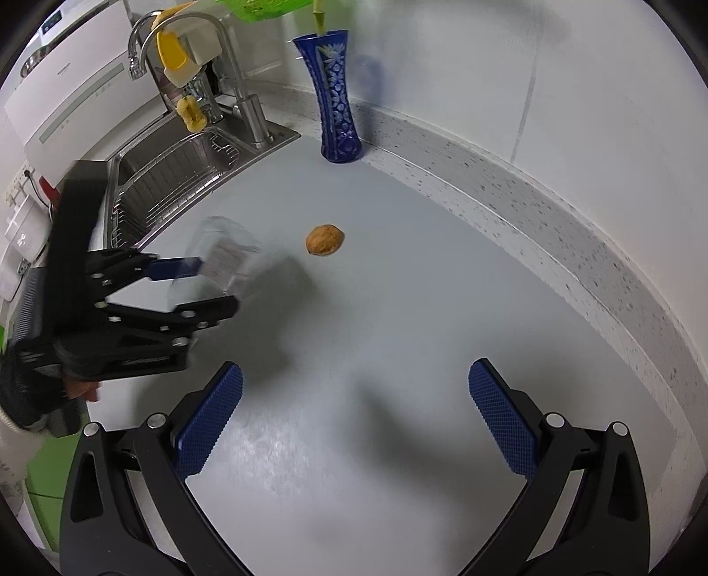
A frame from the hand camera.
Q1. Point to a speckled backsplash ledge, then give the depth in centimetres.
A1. (531, 186), 20.4 centimetres

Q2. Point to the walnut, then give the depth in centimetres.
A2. (325, 240), 25.5 centimetres

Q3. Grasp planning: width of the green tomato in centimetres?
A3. This image doesn't seem to have a green tomato in it.

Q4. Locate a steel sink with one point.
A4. (177, 177)

